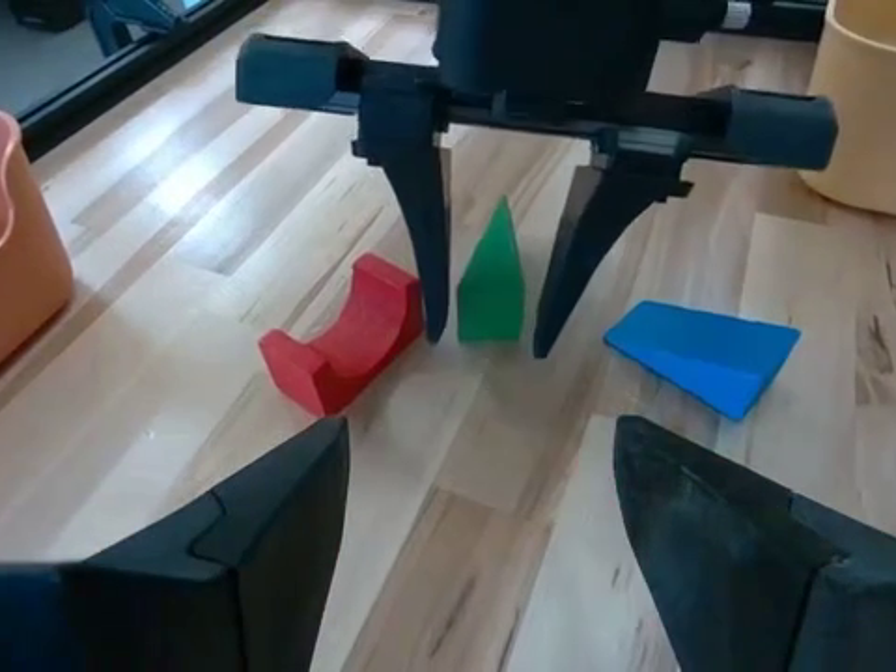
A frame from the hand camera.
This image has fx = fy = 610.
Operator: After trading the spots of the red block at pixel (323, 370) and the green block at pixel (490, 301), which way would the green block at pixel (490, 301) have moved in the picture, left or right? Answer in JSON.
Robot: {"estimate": "left"}
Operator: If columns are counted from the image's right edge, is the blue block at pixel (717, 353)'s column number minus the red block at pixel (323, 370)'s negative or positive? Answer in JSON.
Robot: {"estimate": "negative"}
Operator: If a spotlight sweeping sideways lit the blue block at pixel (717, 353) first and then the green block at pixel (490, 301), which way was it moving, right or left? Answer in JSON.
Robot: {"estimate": "left"}
